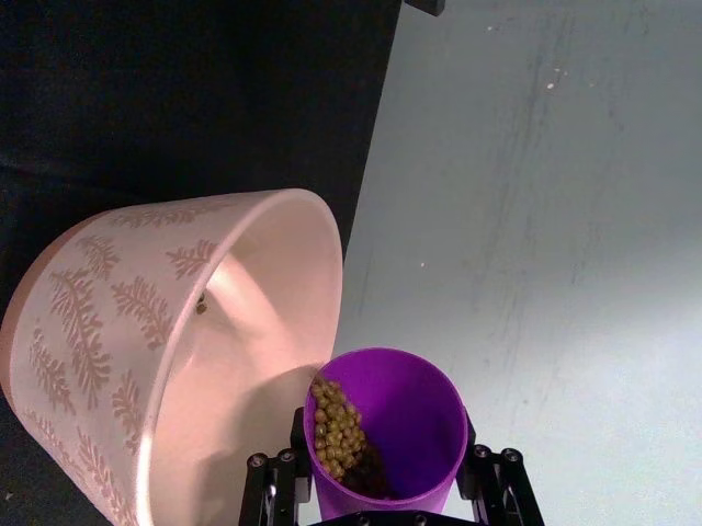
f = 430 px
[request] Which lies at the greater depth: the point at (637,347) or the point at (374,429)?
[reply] The point at (637,347) is deeper.
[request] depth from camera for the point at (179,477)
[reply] The point at (179,477) sits about 17.6 centimetres away.
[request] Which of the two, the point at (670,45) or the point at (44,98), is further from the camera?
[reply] The point at (670,45), by depth.
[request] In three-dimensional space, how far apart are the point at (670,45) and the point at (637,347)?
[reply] 45.8 centimetres or so.
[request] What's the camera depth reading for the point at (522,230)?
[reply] Roughly 69.2 centimetres.
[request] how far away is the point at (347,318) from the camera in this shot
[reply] Around 76.8 centimetres.
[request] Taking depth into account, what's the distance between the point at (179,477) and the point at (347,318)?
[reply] About 59.6 centimetres apart.
